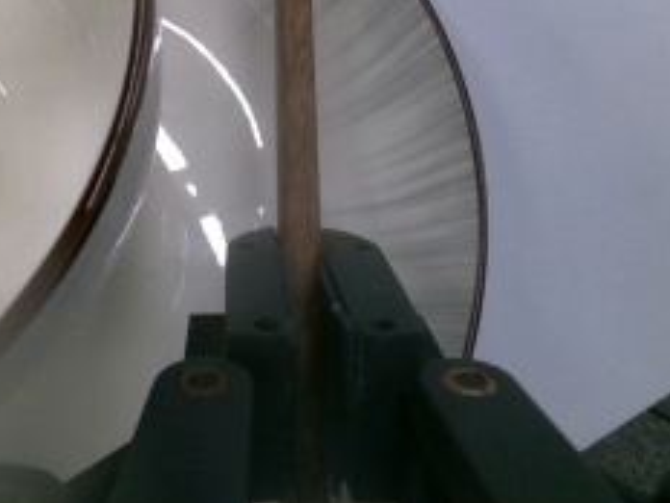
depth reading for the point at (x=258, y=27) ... 13.9 cm.
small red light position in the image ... No small red light in view.
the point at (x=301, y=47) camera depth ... 10.7 cm.
